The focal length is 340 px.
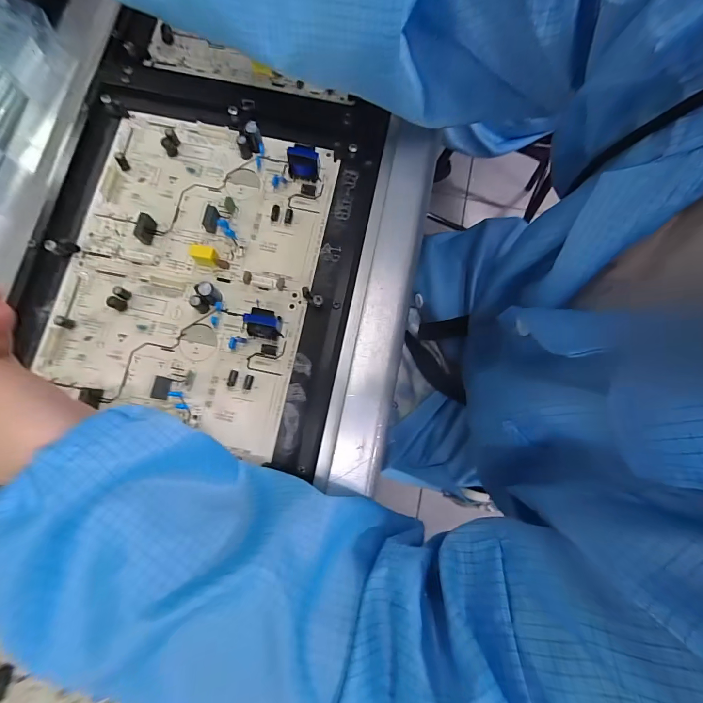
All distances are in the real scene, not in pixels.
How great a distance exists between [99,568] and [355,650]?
0.424ft

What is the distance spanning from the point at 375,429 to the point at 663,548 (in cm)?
16.2

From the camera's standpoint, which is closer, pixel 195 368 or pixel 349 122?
pixel 195 368

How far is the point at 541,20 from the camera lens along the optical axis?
0.193 metres

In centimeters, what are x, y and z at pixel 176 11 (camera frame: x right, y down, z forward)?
(-12.5, -23.9, 24.8)

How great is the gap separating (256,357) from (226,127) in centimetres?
20.9

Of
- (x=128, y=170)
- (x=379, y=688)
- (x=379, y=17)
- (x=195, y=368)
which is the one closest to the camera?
(x=379, y=688)

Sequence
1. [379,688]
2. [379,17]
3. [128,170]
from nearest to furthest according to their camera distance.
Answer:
[379,688] → [379,17] → [128,170]

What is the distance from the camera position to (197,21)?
0.248 metres

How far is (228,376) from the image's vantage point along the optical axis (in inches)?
10.41

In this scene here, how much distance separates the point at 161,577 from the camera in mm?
142

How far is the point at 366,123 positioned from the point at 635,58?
0.616ft

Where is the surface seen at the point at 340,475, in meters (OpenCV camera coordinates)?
(-0.009, 0.093, 0.246)

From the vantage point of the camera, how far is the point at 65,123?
0.297m

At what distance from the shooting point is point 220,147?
308mm

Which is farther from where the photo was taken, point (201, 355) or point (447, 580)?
point (201, 355)

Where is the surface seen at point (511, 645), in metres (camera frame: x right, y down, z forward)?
(0.076, 0.141, 0.156)

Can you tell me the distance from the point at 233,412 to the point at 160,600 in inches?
5.45

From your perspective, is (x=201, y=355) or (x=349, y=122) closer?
(x=201, y=355)

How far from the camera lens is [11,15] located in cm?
28.8

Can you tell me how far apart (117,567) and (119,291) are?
208 mm

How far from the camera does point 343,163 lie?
0.309m

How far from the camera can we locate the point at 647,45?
16.3cm
